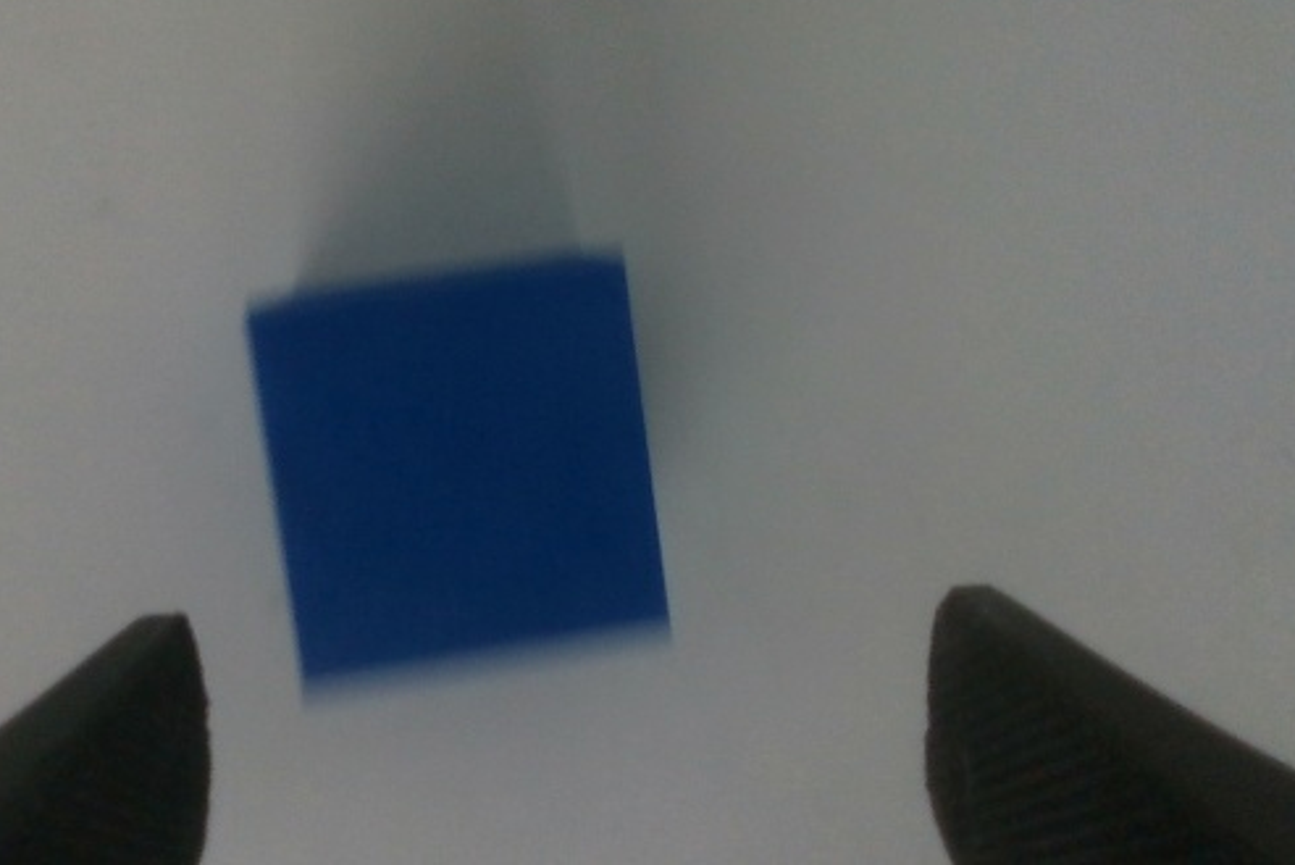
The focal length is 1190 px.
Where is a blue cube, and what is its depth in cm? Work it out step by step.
Position in the image: (447, 382)
Opposite edges: (275, 492), (644, 440)
Span in pixels = √((644 − 275)² + (492 − 440)²) = 373 px
Actual span ≈ 5.3 cm
Distance = focal length × actual span ÷ span in pixels = 1190 × 5.3 ÷ 373 = 16.9 cm
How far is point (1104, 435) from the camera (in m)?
0.209
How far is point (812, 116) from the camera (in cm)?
19.9
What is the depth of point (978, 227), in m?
0.204
